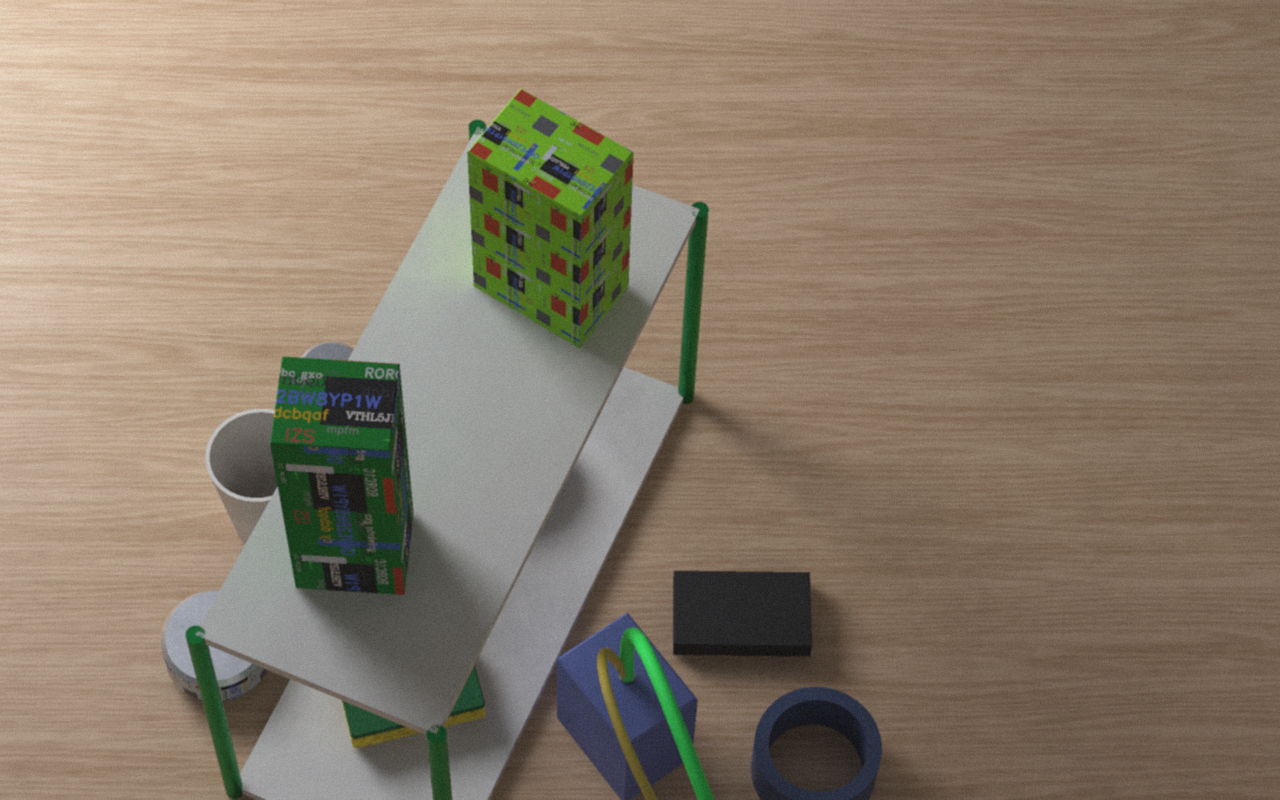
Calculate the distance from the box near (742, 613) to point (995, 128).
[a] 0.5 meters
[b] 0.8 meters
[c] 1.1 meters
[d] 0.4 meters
[a]
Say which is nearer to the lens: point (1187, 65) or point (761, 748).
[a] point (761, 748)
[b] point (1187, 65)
[a]
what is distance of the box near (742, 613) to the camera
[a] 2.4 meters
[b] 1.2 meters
[a]
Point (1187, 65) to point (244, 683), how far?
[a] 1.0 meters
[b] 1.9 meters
[a]
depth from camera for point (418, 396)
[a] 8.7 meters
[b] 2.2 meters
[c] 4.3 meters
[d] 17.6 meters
[b]
